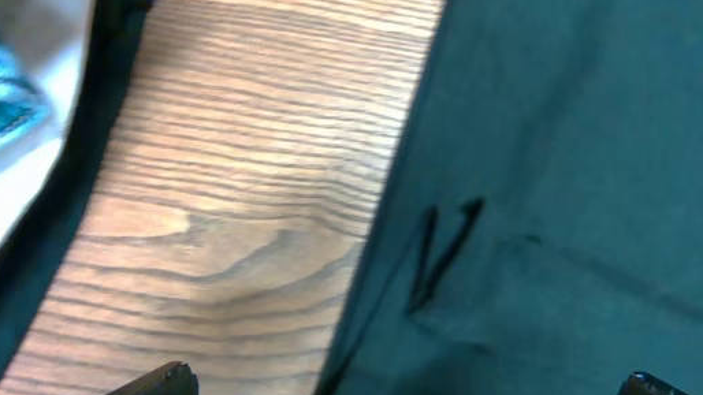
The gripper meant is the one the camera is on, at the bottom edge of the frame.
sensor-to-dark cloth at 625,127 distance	19.1 centimeters
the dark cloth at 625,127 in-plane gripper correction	right by 9.4 centimeters, up by 2.9 centimeters
